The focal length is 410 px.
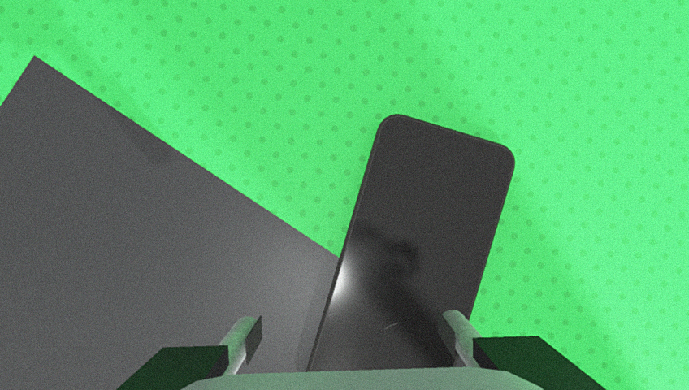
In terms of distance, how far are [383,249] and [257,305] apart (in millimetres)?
76

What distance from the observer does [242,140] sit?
225 millimetres

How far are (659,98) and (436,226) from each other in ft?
0.477

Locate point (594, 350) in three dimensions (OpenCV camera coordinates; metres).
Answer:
(0.141, 0.088, 0.232)

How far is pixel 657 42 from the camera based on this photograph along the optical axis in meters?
0.229

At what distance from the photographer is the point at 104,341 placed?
0.225 meters

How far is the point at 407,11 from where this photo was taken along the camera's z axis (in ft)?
0.739

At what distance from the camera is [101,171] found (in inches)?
8.76

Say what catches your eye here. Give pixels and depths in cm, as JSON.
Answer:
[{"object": "phone", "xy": [412, 247], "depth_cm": 21.9}]

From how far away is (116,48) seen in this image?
0.728ft

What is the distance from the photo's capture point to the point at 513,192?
0.229 meters

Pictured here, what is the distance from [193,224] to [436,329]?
14.3 cm

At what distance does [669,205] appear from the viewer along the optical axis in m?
0.231

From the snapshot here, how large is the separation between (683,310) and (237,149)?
266 mm

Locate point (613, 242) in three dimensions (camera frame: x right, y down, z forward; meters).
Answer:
(0.151, 0.027, 0.231)
